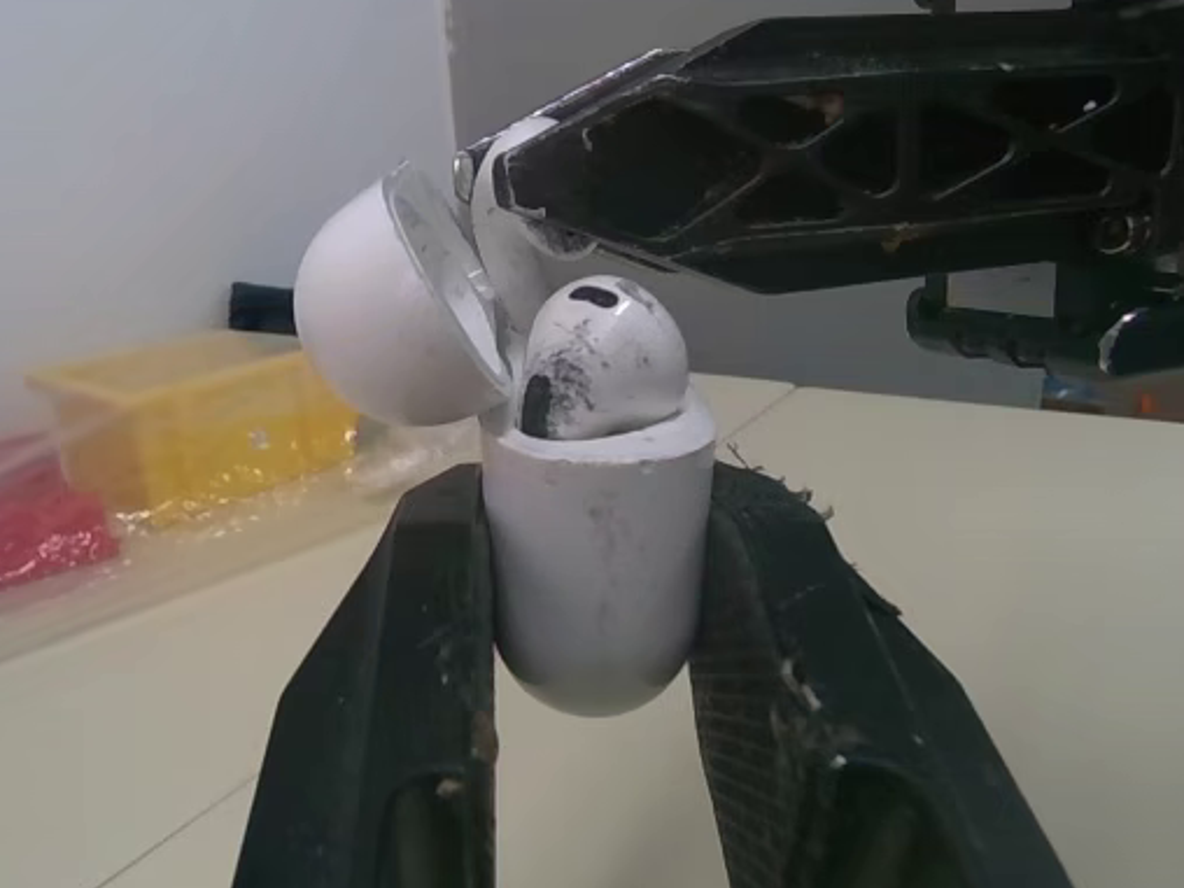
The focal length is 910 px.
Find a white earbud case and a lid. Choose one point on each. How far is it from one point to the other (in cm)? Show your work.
White earbud case: pixel (597, 555), depth ≈ 7.4 cm
Lid: pixel (388, 294), depth ≈ 7.3 cm
Gap across the image ≈ 2.7 cm
Depth gap = 7.4 - 7.3 = 0.1 cm
Distance = √(gap across the image² + depth gap²) = √(2.7² + 0.1²) = 2.7 cm
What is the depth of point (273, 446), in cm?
54.7
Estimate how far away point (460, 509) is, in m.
0.078
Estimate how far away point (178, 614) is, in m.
0.397
